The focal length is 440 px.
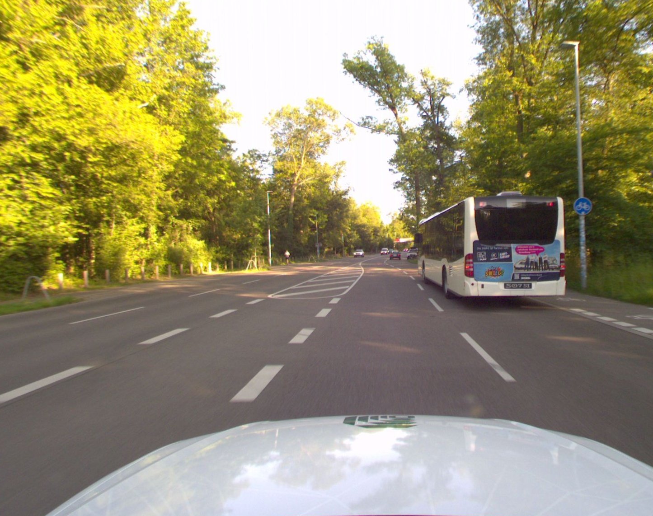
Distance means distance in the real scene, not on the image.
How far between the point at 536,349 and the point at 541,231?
3.98 m

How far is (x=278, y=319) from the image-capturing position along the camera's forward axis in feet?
34.6

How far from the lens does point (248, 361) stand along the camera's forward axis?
6505 mm

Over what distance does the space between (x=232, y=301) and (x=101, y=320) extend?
439cm

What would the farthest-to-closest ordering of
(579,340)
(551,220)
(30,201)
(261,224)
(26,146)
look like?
1. (261,224)
2. (30,201)
3. (26,146)
4. (551,220)
5. (579,340)

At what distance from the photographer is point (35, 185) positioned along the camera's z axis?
17.3m

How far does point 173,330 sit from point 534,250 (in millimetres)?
8132

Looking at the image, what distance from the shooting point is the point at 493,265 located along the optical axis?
980 centimetres

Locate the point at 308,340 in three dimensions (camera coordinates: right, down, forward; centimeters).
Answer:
(-28, 146, 806)

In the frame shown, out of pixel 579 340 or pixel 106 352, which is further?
pixel 106 352

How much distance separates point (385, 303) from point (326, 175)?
6784 cm

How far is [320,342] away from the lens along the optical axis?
7.74 m

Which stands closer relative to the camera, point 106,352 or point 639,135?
point 106,352

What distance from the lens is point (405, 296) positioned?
601 inches

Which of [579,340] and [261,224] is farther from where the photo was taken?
[261,224]

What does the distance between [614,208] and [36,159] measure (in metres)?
22.2

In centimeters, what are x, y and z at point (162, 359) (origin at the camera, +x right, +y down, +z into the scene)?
(-243, 151, 695)

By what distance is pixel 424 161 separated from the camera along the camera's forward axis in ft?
163

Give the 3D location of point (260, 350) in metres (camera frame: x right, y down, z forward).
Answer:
(-1.03, 1.47, 7.31)

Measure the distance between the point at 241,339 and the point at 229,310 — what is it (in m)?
4.38

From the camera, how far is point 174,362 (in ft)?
21.9

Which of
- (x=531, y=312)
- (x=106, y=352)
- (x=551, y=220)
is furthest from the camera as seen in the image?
(x=531, y=312)

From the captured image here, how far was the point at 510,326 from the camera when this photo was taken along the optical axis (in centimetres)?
866
